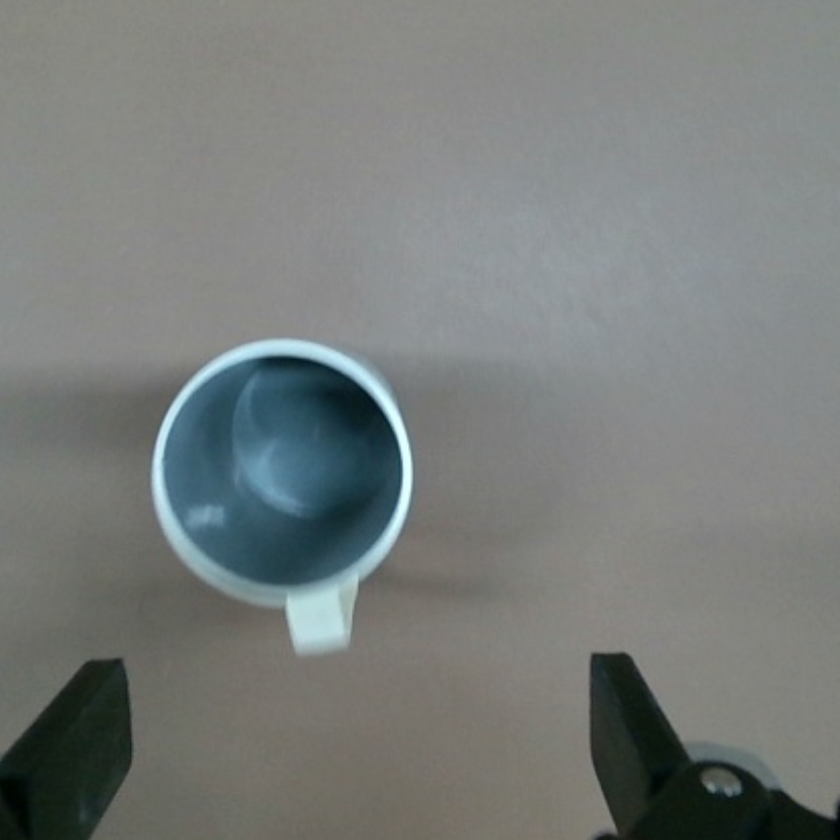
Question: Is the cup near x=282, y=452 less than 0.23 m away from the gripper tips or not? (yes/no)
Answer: yes

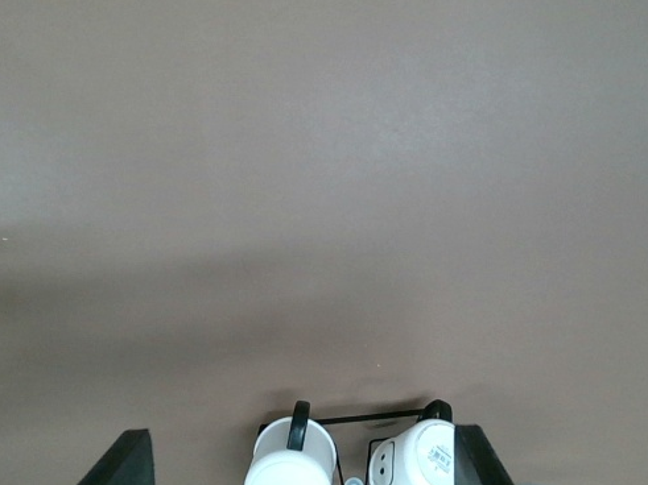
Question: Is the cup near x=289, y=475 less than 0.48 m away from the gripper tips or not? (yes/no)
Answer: yes

